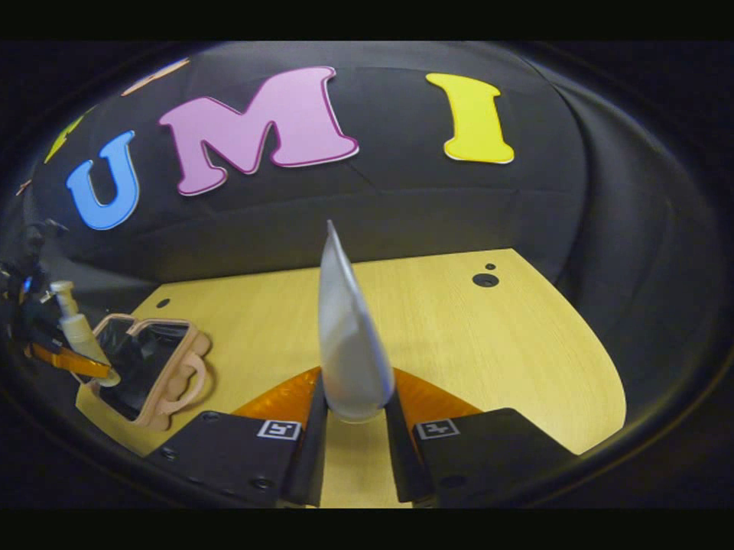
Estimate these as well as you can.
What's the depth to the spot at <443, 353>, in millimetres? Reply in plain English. The spot at <443, 353> sits 287 millimetres from the camera.
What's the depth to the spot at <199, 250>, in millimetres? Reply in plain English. The spot at <199, 250> sits 478 millimetres from the camera.
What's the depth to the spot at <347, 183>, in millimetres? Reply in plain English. The spot at <347, 183> sits 404 millimetres from the camera.
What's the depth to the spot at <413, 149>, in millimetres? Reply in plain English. The spot at <413, 149> sits 356 millimetres from the camera.
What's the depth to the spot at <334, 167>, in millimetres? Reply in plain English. The spot at <334, 167> sits 377 millimetres from the camera.
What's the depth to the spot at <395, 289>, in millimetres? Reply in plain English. The spot at <395, 289> sits 427 millimetres from the camera.
